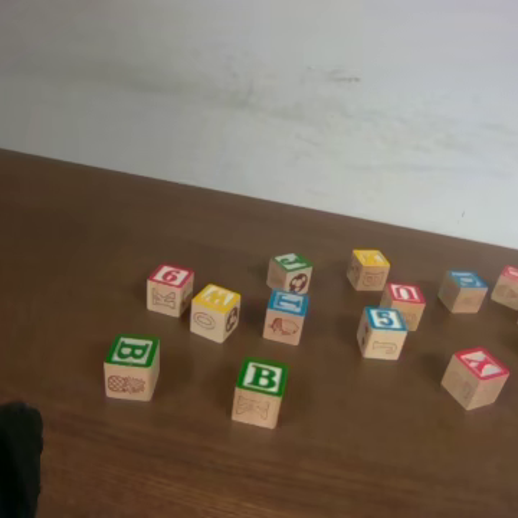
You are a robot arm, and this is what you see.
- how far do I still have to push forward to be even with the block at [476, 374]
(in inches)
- 7.5 in.
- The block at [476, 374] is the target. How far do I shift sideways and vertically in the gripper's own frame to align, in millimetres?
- Right: 147 mm / down: 147 mm.
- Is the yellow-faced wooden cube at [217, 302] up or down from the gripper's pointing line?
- Down.
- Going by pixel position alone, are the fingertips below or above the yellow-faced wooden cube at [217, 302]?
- Below.
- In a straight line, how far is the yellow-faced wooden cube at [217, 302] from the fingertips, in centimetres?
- 27.3 cm.
